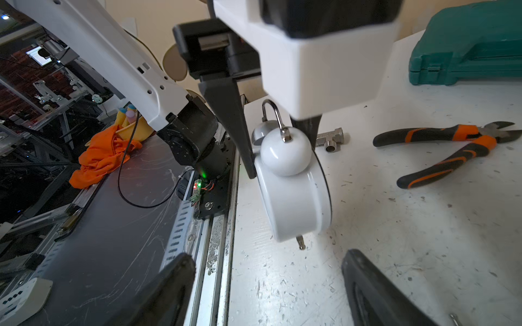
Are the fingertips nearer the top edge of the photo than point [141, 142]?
No.
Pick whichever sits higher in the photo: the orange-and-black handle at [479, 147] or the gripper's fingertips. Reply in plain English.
The orange-and-black handle at [479, 147] is higher in the photo.
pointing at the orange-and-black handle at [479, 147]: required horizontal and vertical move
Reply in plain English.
Jog 256 mm right and 2 mm up.
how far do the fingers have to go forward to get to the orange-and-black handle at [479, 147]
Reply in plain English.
Still 142 mm.
